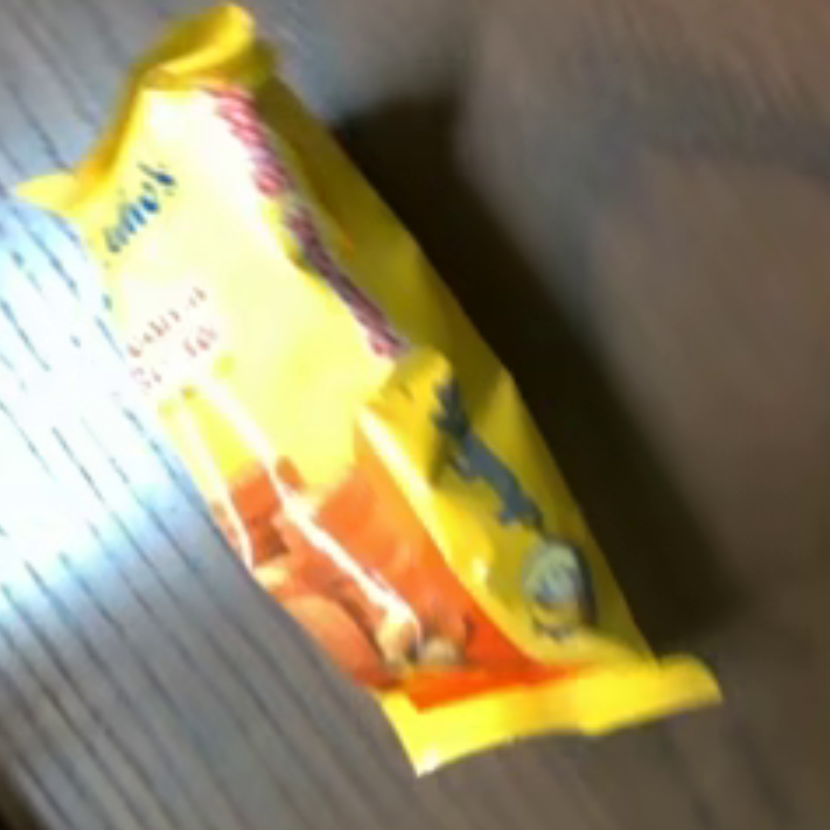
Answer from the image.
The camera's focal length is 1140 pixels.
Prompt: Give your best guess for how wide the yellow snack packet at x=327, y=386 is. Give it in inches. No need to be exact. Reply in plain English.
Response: The yellow snack packet at x=327, y=386 measures 2 inches across.

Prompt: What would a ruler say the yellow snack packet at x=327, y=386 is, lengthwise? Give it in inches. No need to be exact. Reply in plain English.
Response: Measured along its longest side, the yellow snack packet at x=327, y=386 is about 4 inches.

